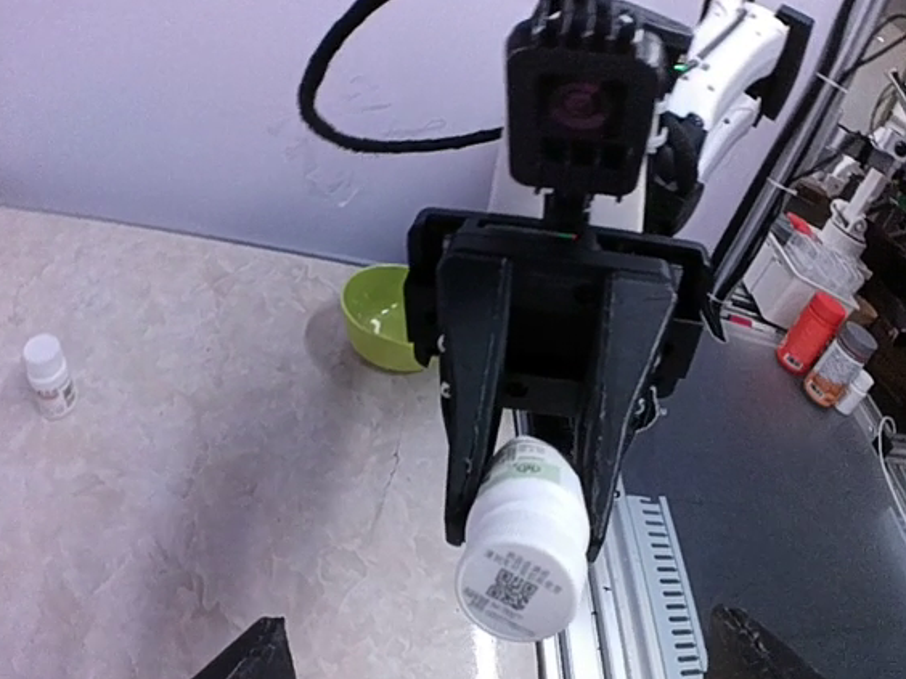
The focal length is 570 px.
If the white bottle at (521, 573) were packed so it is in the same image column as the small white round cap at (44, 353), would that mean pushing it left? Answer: Yes.
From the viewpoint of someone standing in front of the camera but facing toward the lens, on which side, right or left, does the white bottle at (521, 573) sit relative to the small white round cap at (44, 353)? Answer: Left.
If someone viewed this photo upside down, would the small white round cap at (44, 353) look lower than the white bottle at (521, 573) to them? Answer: Yes.
